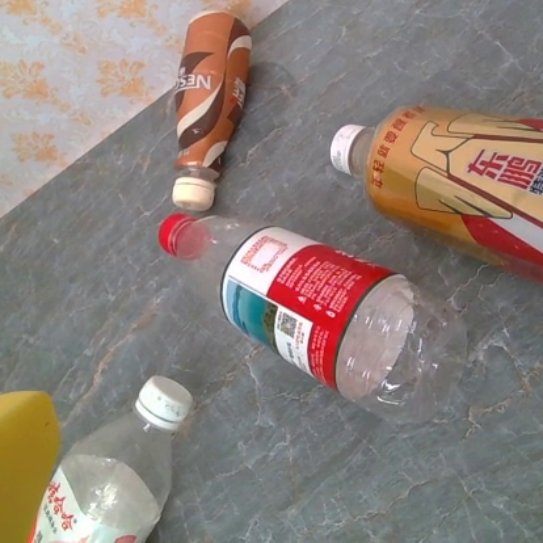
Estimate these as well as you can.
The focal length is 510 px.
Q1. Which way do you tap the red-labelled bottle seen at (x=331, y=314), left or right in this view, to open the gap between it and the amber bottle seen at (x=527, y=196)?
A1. left

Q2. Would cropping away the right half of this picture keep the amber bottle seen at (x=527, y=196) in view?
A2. no

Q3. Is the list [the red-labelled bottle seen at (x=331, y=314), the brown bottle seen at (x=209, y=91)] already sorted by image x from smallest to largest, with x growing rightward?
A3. no

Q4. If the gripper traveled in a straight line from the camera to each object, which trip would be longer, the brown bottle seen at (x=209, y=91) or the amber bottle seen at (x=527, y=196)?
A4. the brown bottle

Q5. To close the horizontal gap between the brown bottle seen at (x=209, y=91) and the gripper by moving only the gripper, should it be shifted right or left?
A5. left

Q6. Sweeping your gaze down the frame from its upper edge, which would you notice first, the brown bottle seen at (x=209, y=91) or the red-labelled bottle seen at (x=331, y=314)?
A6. the brown bottle

